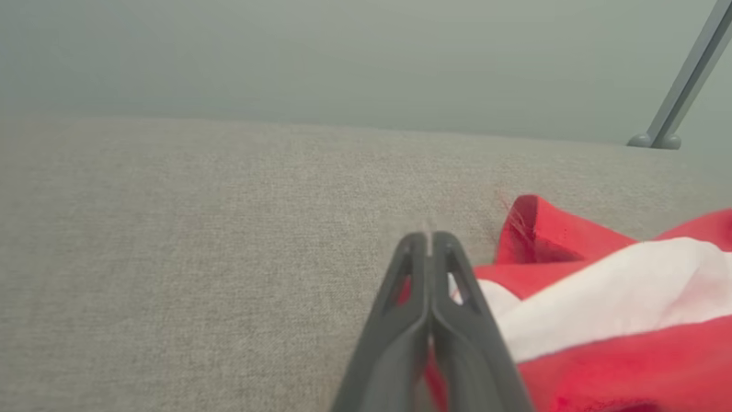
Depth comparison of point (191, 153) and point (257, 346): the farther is point (191, 153).
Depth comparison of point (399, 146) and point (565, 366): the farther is point (399, 146).
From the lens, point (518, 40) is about 54.3 centimeters away.
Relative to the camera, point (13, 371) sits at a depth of 15.0 centimeters.
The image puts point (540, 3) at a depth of 51.7 centimeters.
